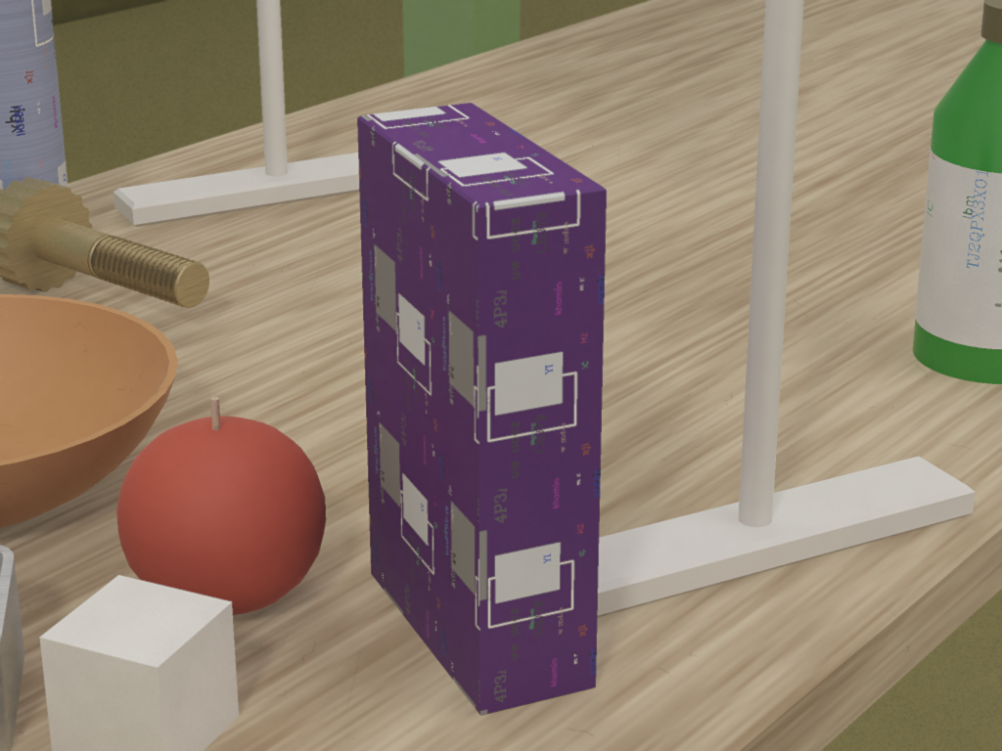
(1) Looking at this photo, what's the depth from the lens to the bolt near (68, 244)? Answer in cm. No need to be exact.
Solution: Approx. 85 cm.
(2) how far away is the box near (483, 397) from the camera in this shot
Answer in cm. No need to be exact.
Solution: Approx. 53 cm.
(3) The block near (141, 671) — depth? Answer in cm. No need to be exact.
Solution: Approx. 52 cm.
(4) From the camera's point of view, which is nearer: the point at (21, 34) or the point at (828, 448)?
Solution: The point at (828, 448).
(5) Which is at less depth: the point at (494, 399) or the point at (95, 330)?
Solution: The point at (494, 399).
